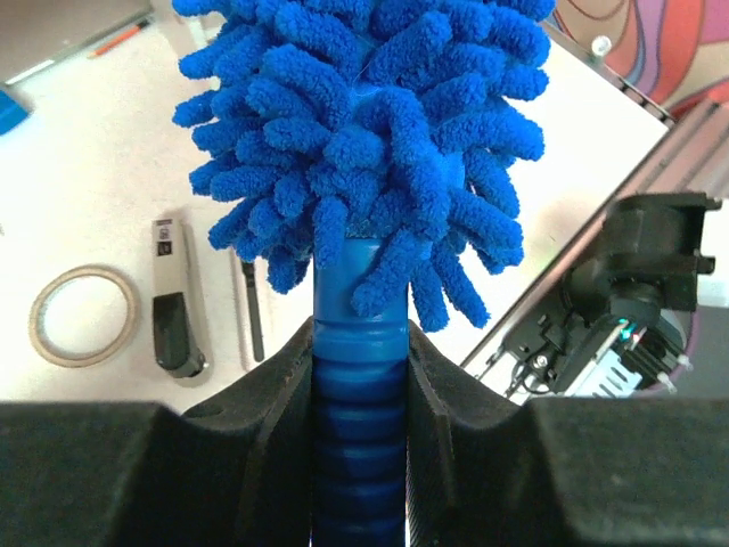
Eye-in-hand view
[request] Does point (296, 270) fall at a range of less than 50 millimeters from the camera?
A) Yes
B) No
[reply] B)
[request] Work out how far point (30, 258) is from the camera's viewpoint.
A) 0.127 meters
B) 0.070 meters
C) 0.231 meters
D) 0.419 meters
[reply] D)
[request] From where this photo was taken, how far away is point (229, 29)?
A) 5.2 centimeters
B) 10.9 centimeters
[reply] B)
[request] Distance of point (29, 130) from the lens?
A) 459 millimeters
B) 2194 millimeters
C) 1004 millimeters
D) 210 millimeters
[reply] A)
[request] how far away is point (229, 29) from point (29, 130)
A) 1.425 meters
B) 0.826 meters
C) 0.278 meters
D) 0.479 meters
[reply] D)
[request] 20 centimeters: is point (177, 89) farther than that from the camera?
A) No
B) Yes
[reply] B)
